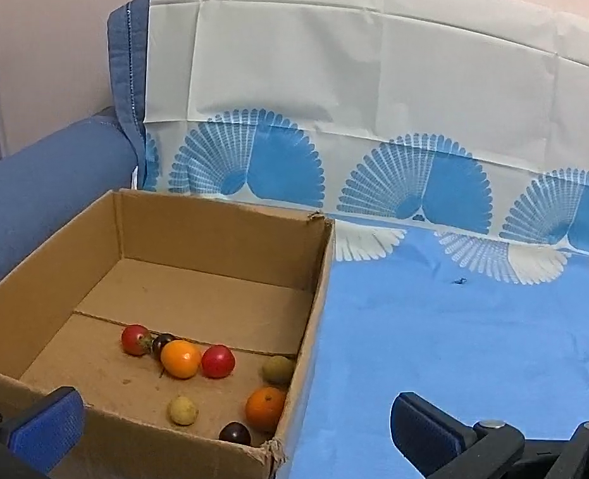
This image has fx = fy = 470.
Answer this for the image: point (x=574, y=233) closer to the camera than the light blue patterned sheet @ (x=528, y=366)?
No.
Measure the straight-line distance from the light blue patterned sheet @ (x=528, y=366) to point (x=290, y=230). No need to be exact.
About 34 centimetres.
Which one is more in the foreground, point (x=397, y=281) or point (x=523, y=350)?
Point (x=523, y=350).
